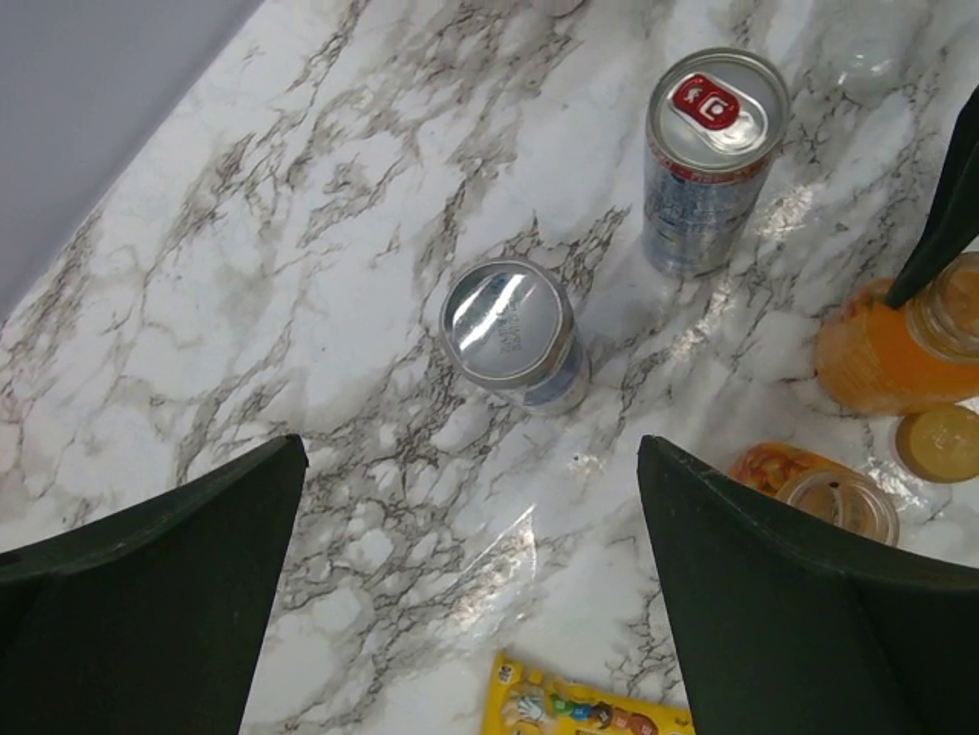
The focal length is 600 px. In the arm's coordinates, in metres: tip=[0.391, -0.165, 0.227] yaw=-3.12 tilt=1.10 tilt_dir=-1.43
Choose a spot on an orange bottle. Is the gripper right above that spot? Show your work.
Orange bottle: at (884, 360)
Where the gripper would land: (567, 481)
Offset right in the image ≈ 0.145 m
Offset up in the image ≈ 0.045 m
Image right, in the arm's axes = (cos(yaw), sin(yaw)) = (cos(-3.12), sin(-3.12)) = (-1.000, -0.022)
Image up, in the arm's axes = (-sin(yaw), cos(yaw)) = (0.022, -1.000)
Move = offset right × image right + offset up × image up = 0.145 × (-1.000, -0.022) + 0.045 × (0.022, -1.000) = (-0.144, -0.048) m
Goal = tip + move = (0.391, -0.165) + (-0.144, -0.048) = (0.247, -0.213) m
Distance to move = √((-0.144)² + (-0.048)²) = 0.152 m
Lined up (within 0.02 m)? 0.152 ≥ 0.02, so no
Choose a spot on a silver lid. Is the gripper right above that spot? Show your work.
Silver lid: at (508, 322)
Where the gripper would land: (567, 481)
Offset right in the image ≈ -0.004 m
Offset up in the image ≈ 0.053 m
Image right, in the arm's axes = (cos(yaw), sin(yaw)) = (cos(-3.12), sin(-3.12)) = (-1.000, -0.022)
Image up, in the arm's axes = (-sin(yaw), cos(yaw)) = (0.022, -1.000)
Move = offset right × image right + offset up × image up = -0.004 × (-1.000, -0.022) + 0.053 × (0.022, -1.000) = (0.005, -0.053) m
Goal = tip + move = (0.391, -0.165) + (0.005, -0.053) = (0.396, -0.218) m
Distance to move = √(0.005² + (-0.053)²) = 0.053 m
Lined up (within 0.02 m)? 0.053 ≥ 0.02, so no
